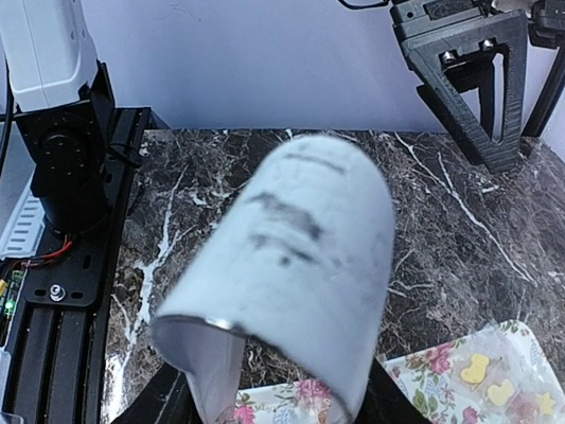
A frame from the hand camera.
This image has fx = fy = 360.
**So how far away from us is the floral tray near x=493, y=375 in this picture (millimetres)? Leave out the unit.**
225

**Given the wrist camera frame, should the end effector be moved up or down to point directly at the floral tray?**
down

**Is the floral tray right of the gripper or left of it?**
right

